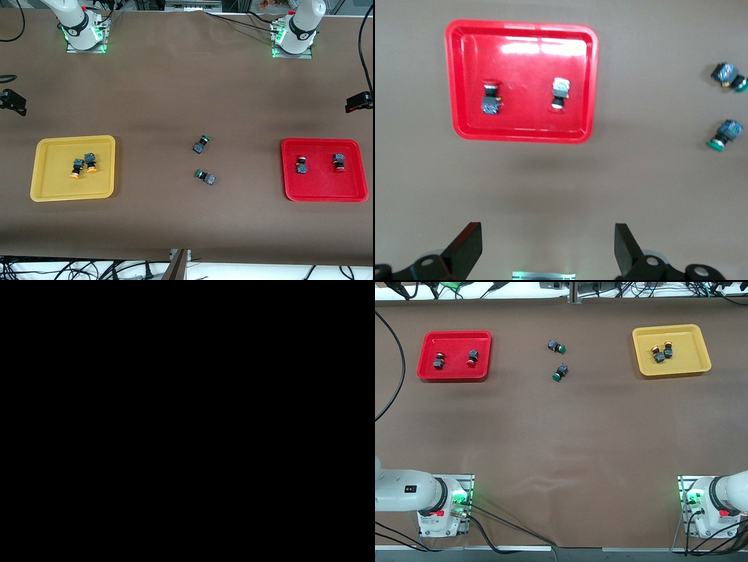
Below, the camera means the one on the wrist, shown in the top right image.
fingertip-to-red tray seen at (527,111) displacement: left: 8 centimeters; up: 10 centimeters; forward: 40 centimeters
